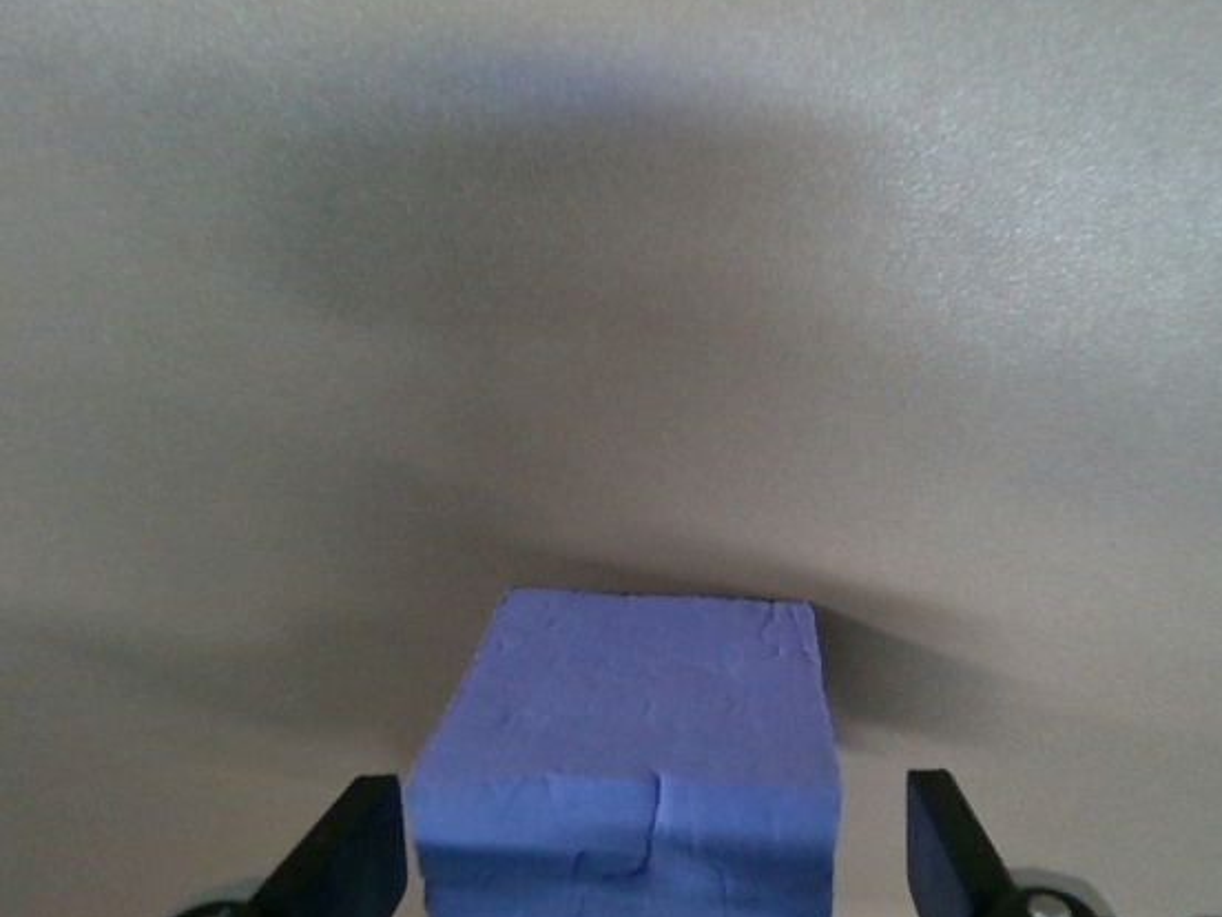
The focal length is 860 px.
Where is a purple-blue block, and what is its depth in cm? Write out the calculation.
Location: (627, 782)
Endpoints: (408, 794), (840, 794)
Span in the image = 840 − 408 = 432 px
Real span ≈ 6.0 cm
Distance from the camera = focal length × real span / span in the image = 860 × 6.0 / 432 = 11.9 cm
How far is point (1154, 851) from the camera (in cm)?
18.3
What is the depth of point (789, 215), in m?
0.147
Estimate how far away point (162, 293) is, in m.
0.159
